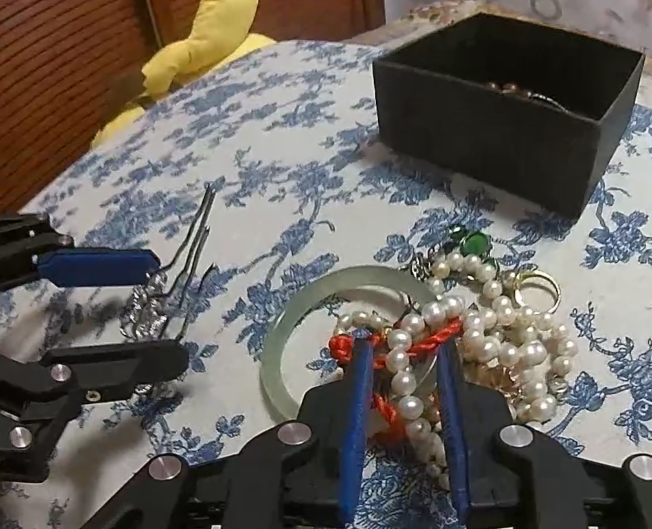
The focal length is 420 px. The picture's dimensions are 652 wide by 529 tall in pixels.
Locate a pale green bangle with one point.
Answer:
(297,329)

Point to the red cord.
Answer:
(437, 339)

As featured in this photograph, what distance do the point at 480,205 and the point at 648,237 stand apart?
89 millimetres

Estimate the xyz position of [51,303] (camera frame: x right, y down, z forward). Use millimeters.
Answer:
(-168, 25, 217)

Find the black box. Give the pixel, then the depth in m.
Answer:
(510, 103), 0.166 m

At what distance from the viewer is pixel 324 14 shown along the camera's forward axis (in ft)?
3.657

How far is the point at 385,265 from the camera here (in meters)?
0.186

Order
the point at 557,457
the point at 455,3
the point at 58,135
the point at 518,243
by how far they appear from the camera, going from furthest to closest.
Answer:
the point at 455,3 → the point at 58,135 → the point at 518,243 → the point at 557,457

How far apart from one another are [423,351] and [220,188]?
0.570 feet

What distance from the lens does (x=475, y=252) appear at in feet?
0.573

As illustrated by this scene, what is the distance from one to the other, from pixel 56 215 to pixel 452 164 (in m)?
0.293

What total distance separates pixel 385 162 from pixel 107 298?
17.5 cm

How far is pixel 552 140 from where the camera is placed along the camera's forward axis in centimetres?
16.2

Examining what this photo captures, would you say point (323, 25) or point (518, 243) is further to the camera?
point (323, 25)

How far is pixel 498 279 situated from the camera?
0.164 meters

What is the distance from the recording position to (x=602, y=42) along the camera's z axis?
204 mm

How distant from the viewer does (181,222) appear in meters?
0.239

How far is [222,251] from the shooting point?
0.214 m

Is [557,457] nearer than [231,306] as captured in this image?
Yes

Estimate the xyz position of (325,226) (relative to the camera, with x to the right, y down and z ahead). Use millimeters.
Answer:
(0, -19, 212)

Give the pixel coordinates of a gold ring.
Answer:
(538, 291)
